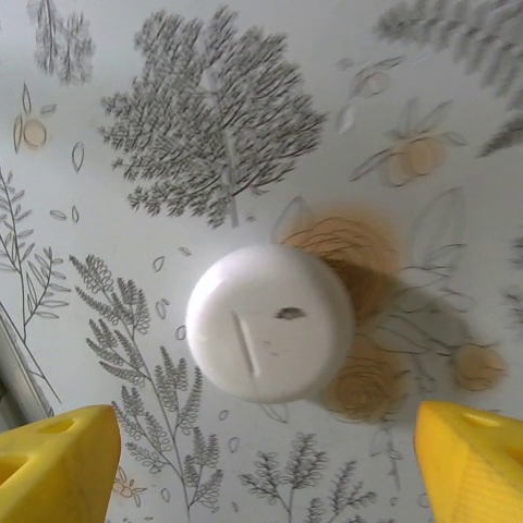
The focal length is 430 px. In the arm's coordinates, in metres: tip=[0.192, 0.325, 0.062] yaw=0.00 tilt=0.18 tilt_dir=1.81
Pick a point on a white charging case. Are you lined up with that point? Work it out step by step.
White charging case: pixel (268, 321)
Spot straight below the gripper: (270, 362)
Offset right in the image ≈ 0.000 m
Offset up in the image ≈ 0.013 m
Image right, in the arm's axes = (cos(yaw), sin(yaw)) = (cos(0.00), sin(0.00)) = (1.000, 0.000)
Image up, in the arm's axes = (-sin(yaw), cos(yaw)) = (0.000, 1.000)
Move = offset right · image right + offset up · image up = 0.000 · (1.000, 0.000) + 0.013 · (0.000, 1.000) = (0.000, 0.013) m
Target = tip + move = (0.192, 0.325) + (0.000, 0.013) = (0.192, 0.338) m
Length of the move = √(0.000² + 0.013²) = 0.013 m
Lined up (within 0.02 m)? 0.013 < 0.02, so yes
